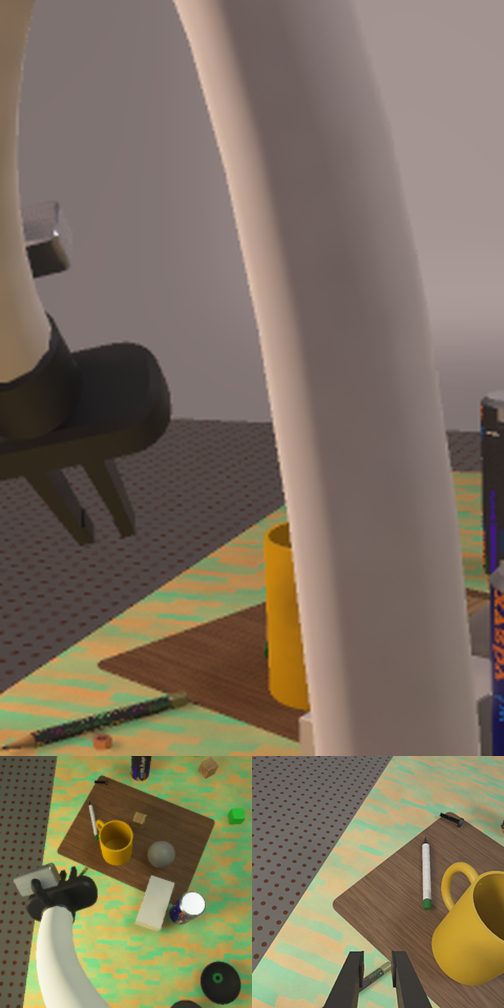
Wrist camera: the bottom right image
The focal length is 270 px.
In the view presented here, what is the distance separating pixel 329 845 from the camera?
1.474 m

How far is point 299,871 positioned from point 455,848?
42.20 inches

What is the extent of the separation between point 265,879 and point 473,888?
1218 millimetres

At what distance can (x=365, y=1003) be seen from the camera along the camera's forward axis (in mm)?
251

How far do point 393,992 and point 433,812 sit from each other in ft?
0.961

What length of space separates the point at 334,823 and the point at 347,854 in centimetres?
128.3

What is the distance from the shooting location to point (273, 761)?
5.959 feet

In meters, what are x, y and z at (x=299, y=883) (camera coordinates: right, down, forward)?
(-0.379, 0.006, 1.301)

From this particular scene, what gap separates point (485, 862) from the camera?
38.7 centimetres

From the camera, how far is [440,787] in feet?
1.575

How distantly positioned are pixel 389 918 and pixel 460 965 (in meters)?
0.091

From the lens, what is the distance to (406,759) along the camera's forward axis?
0.515 m

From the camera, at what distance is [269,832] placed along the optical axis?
1452 mm

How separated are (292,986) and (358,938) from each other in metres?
0.078

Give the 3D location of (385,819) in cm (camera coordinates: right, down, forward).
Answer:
(1.1, -9.4, 40.4)

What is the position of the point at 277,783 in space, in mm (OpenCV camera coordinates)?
(-626, -613, 1692)

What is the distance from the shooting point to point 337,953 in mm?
273

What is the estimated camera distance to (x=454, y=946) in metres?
0.248
